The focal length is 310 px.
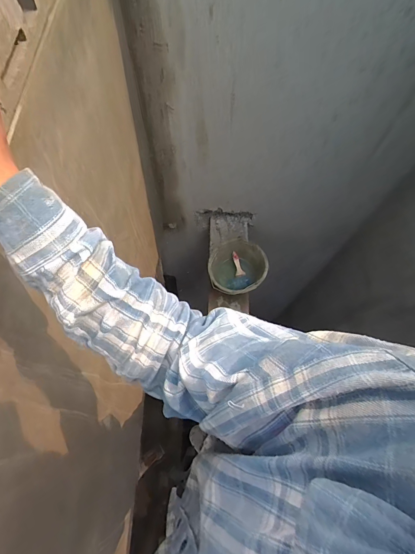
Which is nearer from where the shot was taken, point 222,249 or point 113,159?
point 113,159

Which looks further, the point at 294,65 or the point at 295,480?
the point at 294,65

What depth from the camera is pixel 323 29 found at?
840 millimetres

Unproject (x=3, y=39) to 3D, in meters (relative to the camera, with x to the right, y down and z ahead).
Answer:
(-0.236, -0.275, 0.364)

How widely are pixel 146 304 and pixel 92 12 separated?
665mm

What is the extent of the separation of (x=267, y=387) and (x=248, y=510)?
0.081 meters

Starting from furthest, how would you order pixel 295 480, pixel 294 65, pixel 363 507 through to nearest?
pixel 294 65 → pixel 295 480 → pixel 363 507

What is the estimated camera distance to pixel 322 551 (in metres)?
0.137

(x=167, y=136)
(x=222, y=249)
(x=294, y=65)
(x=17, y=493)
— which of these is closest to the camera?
(x=17, y=493)

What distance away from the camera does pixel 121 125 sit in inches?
33.73

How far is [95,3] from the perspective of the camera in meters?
0.634

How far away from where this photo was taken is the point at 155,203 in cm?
159.7

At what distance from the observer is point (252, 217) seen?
172.7 centimetres

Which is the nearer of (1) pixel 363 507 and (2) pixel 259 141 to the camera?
(1) pixel 363 507

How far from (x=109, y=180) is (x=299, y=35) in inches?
25.82

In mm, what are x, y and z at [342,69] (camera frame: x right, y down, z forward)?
(389, -599, 905)

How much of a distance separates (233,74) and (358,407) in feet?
3.331

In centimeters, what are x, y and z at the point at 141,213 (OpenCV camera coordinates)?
(-24.2, -23.3, 114.3)

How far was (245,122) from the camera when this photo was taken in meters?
1.142

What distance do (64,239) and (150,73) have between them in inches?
36.81

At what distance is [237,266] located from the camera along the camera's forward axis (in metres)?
1.575

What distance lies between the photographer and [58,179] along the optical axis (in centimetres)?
50.5
